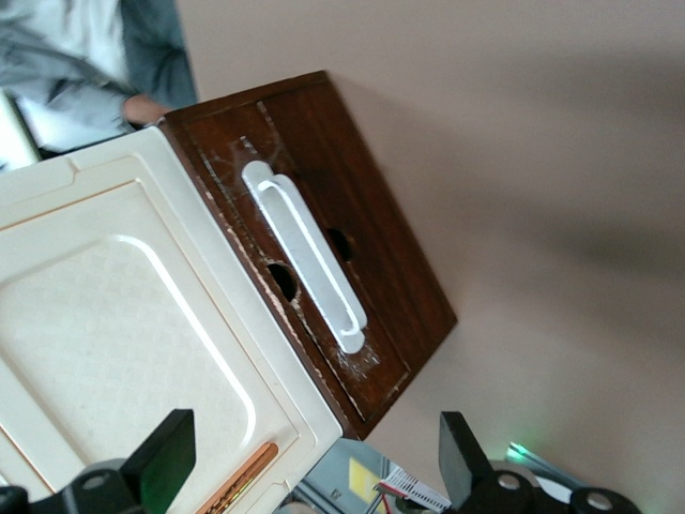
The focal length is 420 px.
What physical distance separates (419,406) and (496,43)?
559mm

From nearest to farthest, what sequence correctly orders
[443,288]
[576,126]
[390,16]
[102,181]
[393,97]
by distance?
[102,181]
[576,126]
[390,16]
[393,97]
[443,288]

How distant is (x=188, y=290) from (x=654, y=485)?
55.9 centimetres

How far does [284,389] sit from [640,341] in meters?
0.347

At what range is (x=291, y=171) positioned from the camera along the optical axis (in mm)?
410

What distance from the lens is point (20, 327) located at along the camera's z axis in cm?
27.4

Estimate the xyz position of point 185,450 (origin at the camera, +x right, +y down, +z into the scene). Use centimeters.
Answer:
(-5.4, 6.3, 13.9)

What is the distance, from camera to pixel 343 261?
1.412 ft

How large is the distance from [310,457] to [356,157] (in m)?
0.315

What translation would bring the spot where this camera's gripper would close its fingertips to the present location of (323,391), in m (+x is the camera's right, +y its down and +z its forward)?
(-0.009, 0.071, 0.236)

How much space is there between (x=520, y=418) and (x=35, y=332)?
0.556 metres

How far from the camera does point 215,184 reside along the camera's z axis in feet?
1.174

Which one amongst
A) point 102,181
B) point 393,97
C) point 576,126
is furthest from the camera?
point 393,97

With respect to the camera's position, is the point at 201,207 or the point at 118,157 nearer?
the point at 118,157

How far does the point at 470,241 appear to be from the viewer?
0.467 m

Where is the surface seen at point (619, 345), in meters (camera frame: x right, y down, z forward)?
(0.277, 0.083, 0.417)

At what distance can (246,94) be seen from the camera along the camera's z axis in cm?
39.3

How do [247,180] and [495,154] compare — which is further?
[495,154]

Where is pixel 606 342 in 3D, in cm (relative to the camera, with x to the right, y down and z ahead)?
(26.9, 8.1, 42.5)

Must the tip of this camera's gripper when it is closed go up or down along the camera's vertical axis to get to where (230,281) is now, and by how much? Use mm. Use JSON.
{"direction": "up", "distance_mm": 37}

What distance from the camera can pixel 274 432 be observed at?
36.8cm

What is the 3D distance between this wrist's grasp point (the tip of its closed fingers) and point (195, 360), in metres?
0.209

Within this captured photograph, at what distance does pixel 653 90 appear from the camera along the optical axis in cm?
29.9

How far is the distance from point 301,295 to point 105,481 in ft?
0.962

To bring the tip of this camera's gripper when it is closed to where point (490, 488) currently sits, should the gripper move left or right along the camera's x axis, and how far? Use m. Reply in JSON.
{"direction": "right", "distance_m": 0.047}

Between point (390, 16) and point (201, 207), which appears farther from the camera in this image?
point (390, 16)

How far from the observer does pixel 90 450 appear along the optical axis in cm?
28.5
